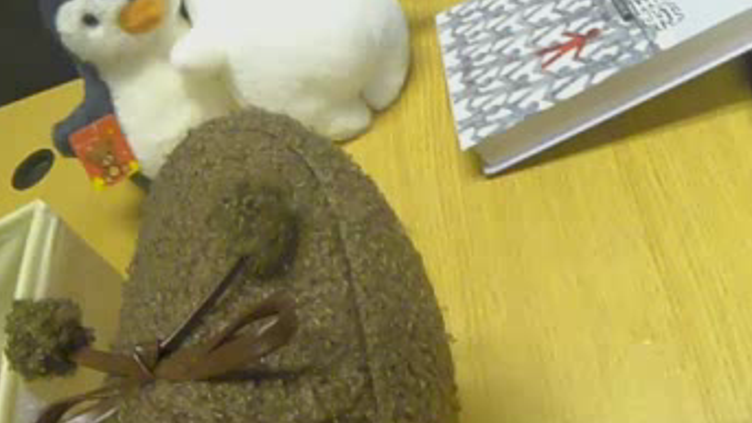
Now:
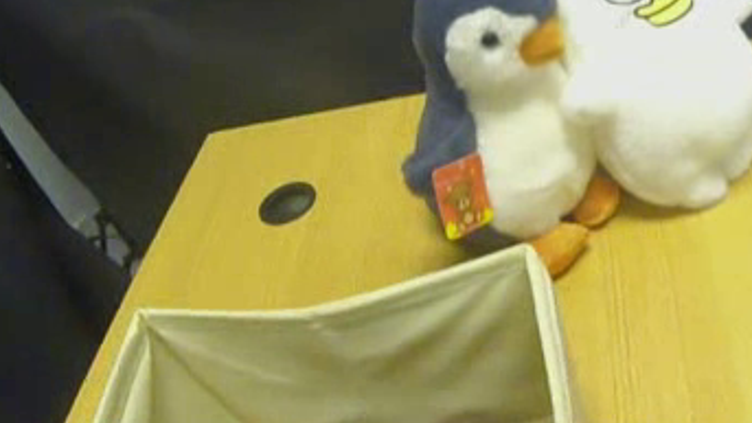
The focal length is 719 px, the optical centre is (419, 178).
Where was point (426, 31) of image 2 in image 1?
[45, 18]
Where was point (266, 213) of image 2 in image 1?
[17, 180]
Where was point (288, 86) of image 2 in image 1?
[48, 61]
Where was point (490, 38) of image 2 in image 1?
[89, 18]
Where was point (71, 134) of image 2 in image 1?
out of view
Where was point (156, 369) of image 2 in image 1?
out of view
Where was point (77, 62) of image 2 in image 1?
out of view
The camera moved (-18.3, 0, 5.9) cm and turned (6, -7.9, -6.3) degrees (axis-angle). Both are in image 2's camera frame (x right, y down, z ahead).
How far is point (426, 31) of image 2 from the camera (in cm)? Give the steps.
Match in image 1: (45, 18)
Lens distortion: too large to triangulate
Depth ≈ 42.5 cm
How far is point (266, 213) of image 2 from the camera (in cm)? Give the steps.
Match in image 1: (17, 180)
Lens distortion: too large to triangulate
Depth ≈ 63.6 cm
